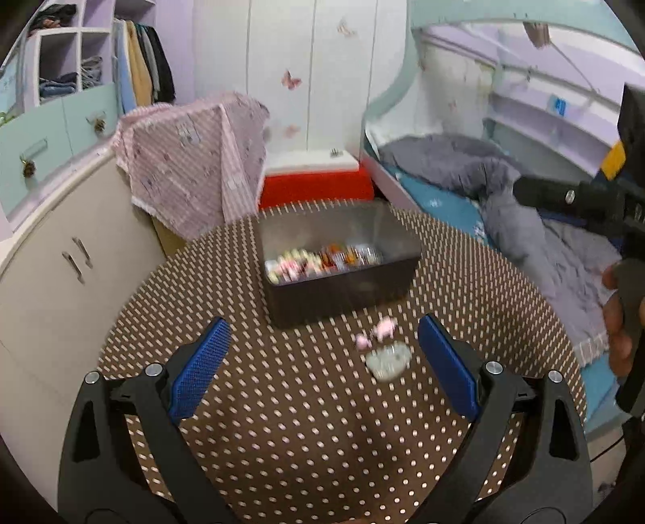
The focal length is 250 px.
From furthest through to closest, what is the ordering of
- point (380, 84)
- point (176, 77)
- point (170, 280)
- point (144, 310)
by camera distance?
point (380, 84) > point (176, 77) > point (170, 280) > point (144, 310)

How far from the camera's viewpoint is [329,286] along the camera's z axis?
0.661ft

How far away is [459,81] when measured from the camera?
136.5cm

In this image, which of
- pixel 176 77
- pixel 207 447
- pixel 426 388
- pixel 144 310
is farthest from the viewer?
pixel 176 77

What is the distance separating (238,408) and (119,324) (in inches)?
6.82

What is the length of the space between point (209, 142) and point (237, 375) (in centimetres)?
84.8

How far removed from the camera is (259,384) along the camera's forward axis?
180mm

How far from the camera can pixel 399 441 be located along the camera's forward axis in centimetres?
14.2

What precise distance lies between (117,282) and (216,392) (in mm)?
829

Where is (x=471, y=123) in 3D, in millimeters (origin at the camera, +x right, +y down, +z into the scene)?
(1221, -1041, 1600)

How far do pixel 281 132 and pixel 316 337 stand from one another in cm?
154.8

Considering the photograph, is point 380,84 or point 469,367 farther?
point 380,84

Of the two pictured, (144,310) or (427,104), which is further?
(427,104)

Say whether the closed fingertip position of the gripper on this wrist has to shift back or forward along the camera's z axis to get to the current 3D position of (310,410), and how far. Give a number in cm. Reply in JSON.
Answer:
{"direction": "forward", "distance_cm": 3.5}

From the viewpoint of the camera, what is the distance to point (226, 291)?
10.09 inches

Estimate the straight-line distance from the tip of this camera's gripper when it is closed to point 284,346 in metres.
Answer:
0.102

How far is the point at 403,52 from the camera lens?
4.006ft

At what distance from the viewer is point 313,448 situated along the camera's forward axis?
0.140 m

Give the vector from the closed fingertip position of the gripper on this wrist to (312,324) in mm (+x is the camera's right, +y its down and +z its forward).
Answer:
(-11, 37, 99)

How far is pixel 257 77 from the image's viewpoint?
4.012ft

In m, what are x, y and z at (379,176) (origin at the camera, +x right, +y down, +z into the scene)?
(0.329, -0.436, 1.418)

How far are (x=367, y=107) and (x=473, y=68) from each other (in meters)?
1.006

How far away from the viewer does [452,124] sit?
1.598 m

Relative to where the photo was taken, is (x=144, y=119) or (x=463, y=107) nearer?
(x=144, y=119)

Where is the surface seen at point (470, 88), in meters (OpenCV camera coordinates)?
(1.156, -1.269, 1.402)

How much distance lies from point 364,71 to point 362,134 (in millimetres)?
448

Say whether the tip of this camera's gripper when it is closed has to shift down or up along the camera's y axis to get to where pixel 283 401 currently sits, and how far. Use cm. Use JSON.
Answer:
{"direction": "down", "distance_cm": 8.6}
